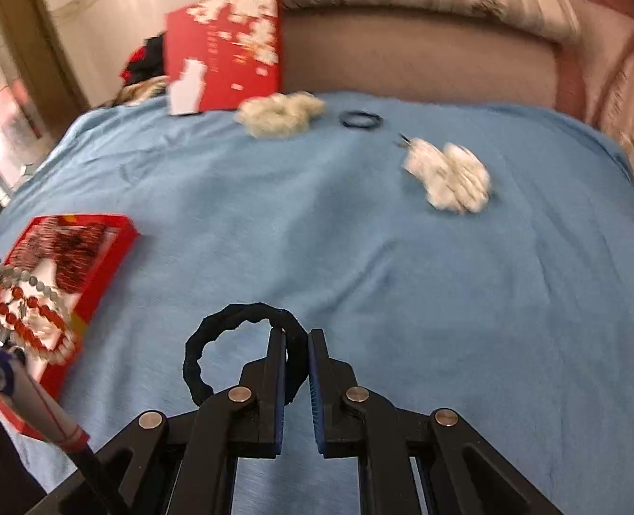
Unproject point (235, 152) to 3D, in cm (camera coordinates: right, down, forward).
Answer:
(-10.7, -14.1, 35.7)

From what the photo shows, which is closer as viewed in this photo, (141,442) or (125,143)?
(141,442)

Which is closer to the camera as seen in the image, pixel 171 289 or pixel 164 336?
pixel 164 336

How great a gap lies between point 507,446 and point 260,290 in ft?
0.731

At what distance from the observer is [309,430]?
159 millimetres

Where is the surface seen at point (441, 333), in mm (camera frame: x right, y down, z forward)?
(91, 55, 192)

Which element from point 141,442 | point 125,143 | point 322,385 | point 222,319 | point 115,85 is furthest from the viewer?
point 115,85

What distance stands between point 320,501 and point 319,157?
32.5 centimetres

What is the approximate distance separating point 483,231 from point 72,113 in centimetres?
144.0

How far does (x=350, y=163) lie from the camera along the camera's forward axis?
0.309 metres

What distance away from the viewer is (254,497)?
0.426 ft

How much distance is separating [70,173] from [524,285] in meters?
0.762

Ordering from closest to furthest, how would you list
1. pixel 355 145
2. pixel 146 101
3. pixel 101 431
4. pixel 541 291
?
pixel 101 431 → pixel 541 291 → pixel 355 145 → pixel 146 101

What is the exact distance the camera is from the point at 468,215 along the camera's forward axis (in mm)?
255

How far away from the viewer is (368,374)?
0.181 metres

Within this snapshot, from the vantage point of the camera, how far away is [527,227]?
0.768 ft

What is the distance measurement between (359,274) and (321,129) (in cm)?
24.1

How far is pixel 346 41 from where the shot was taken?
16.62 inches

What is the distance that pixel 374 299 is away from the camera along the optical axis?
216 millimetres

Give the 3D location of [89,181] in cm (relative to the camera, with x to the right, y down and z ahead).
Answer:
(-40.0, -14.0, 38.4)

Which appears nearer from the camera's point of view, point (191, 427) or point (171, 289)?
point (191, 427)

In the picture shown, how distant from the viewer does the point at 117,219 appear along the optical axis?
27.3 cm

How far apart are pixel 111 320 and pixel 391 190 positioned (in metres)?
0.304
